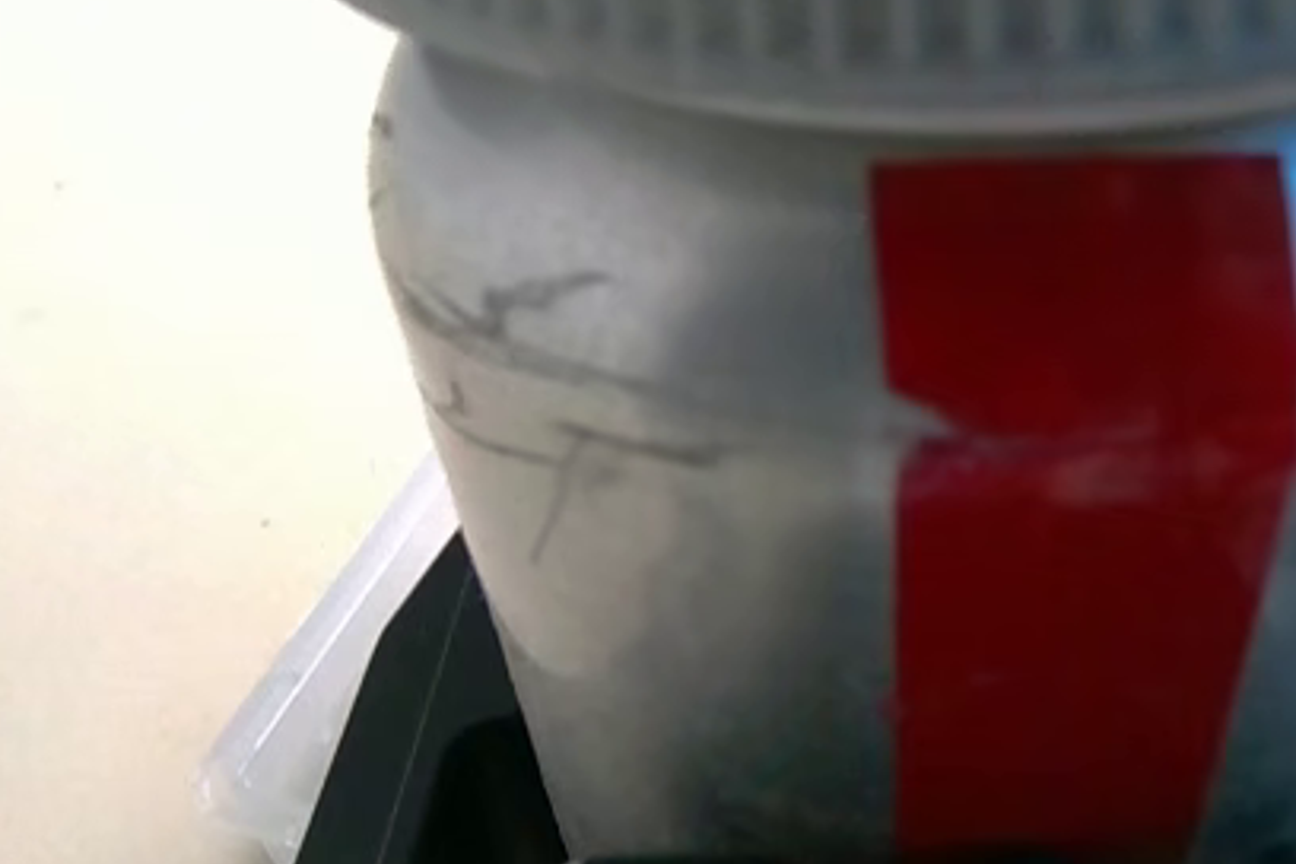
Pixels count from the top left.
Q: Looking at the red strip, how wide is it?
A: 1.7 cm wide.
